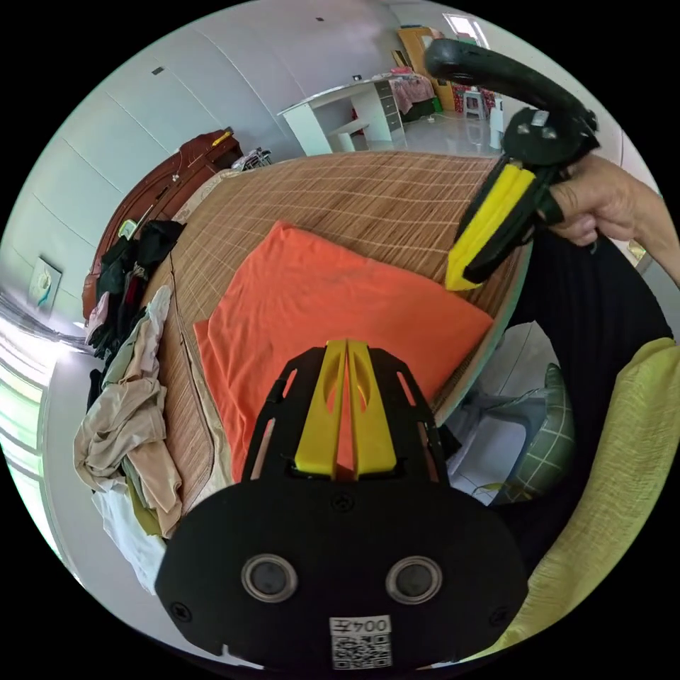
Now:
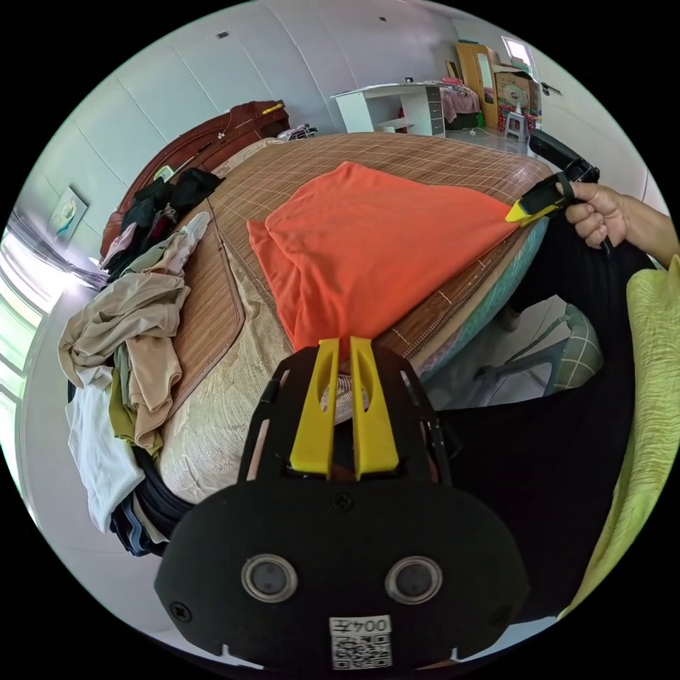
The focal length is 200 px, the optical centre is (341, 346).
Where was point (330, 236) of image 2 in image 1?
[263, 367]
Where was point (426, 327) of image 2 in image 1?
hidden
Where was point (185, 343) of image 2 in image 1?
[176, 449]
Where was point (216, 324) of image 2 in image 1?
[194, 441]
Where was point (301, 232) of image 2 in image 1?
[239, 353]
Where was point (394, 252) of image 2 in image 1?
hidden
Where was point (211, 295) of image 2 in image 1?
[184, 405]
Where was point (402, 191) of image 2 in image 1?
[336, 280]
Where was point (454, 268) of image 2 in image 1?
hidden
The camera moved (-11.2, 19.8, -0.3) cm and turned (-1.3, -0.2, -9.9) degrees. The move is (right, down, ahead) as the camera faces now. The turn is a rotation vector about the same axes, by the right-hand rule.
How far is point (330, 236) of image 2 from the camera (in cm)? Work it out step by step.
Same point in image 1: (263, 367)
Lens distortion: too large to triangulate
Depth by eye ≈ 32.2 cm
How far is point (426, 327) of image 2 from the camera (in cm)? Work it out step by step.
Same point in image 1: hidden, so can't triangulate
Depth by eye ≈ 20.7 cm
